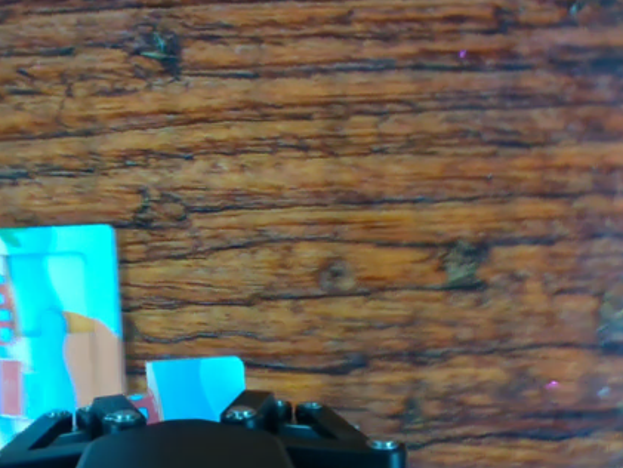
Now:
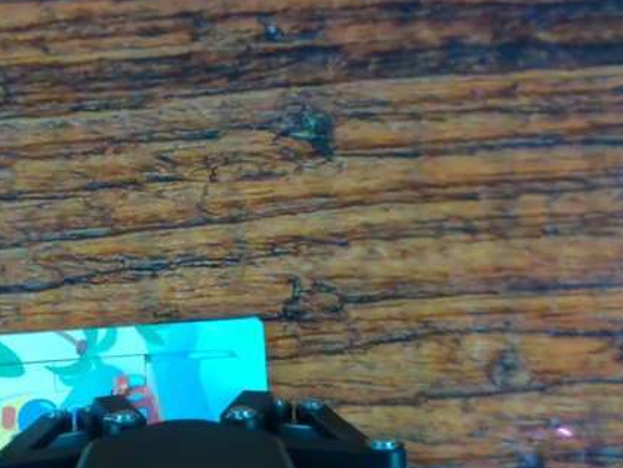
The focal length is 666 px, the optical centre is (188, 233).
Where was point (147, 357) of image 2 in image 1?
[5, 258]
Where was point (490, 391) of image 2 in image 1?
[318, 295]
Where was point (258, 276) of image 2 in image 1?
[110, 186]
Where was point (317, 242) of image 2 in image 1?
[165, 155]
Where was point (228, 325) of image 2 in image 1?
[81, 230]
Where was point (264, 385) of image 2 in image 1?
[116, 287]
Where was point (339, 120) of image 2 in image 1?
[187, 41]
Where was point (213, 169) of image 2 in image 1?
[69, 84]
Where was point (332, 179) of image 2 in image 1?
[179, 97]
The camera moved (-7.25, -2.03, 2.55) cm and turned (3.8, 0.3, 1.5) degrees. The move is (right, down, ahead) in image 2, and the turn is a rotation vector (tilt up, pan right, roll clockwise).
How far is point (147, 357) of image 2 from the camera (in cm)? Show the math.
Same point in image 1: (5, 258)
Lens distortion: small
With the camera's turn undone = (5, 258) rotated by (-3.8, -0.3, -1.5) degrees = (2, 307)
Parallax in x = 2 - 147 = -145 px
Pixels from centre = 2 - 188 = -186 px
Depth = (focal length * move right - pixels from centre * move ahead) / parallax = (666 * (-7.25) - (-186) * 2.55) / (-145) = (-4828.5 - (-474.3)) / (-145) = -4354.2 / (-145) = 30.0 cm
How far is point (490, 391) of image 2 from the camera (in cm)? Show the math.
Same point in image 1: (318, 295)
Lens distortion: small
With the camera's turn undone = (318, 295) rotated by (-3.8, -0.3, -1.5) degrees = (318, 336)
Parallax in x = 318 - 490 = -172 px
Pixels from centre = 318 - 188 = 130 px
Depth = (focal length * move right - pixels from centre * move ahead) / parallax = (666 * (-7.25) - 130 * 2.55) / (-172) = (-4828.5 - 331.5) / (-172) = -5160 / (-172) = 30.0 cm
